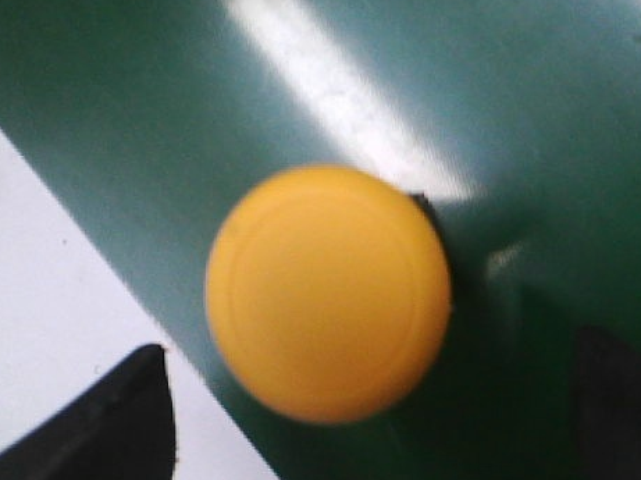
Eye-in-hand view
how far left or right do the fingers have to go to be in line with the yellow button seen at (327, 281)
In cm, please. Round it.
1 centimeter to the left.

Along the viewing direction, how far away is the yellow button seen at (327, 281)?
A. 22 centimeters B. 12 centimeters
B.

